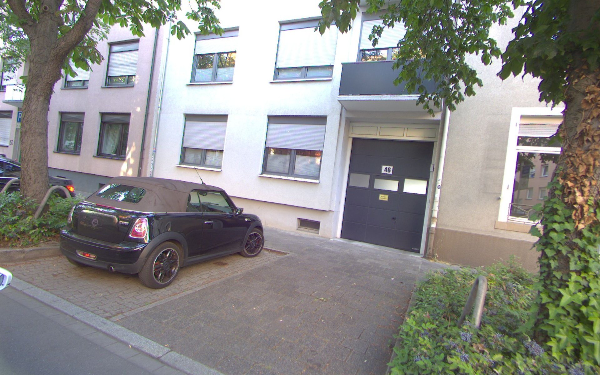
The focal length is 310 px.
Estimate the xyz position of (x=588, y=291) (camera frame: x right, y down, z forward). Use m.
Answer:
(2.00, 0.64, 2.15)

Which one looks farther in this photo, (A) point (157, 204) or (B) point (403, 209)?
(B) point (403, 209)

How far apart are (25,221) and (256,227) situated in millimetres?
3796

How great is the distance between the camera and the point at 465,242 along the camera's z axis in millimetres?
7573

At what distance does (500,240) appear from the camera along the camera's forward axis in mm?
7281

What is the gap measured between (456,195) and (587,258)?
597 centimetres

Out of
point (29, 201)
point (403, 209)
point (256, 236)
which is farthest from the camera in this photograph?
point (403, 209)

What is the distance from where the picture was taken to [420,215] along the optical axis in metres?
8.69

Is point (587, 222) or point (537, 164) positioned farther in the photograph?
point (537, 164)

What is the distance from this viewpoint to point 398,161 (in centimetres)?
896

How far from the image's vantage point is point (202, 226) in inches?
195

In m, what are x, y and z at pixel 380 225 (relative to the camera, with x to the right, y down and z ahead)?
(2.34, 0.83, 9.10)

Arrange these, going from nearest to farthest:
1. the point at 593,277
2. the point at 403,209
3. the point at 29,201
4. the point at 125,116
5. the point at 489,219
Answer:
the point at 593,277 < the point at 29,201 < the point at 489,219 < the point at 403,209 < the point at 125,116

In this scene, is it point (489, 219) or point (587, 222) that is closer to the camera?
point (587, 222)

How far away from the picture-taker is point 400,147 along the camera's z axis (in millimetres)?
8983

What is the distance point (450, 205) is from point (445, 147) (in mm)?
1432

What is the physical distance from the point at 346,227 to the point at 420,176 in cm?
261

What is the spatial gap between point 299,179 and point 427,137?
12.4ft

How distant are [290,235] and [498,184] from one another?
18.2 feet

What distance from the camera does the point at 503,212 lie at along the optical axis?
24.0 ft

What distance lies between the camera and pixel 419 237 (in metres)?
8.65

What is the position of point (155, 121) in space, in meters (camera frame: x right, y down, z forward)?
(-5.78, -2.84, 12.24)

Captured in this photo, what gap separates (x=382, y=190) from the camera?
9.15 metres
